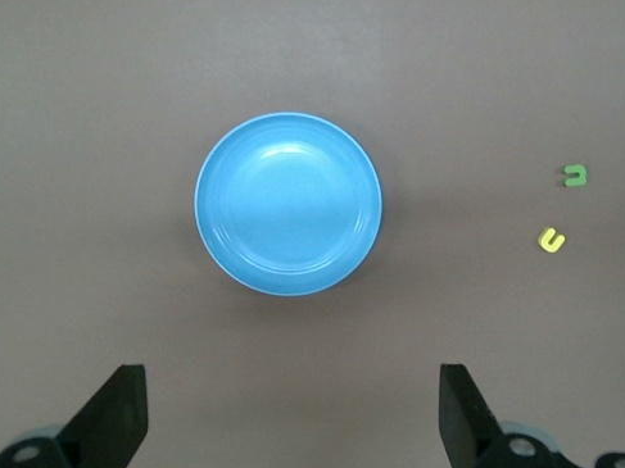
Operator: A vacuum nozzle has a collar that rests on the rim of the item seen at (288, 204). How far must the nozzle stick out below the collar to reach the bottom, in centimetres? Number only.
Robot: 1.9
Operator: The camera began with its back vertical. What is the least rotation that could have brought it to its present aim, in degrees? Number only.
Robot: 77
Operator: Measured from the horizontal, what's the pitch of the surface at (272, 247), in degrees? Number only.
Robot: 4
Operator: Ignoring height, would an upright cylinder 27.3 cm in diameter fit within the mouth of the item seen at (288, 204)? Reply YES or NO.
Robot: NO
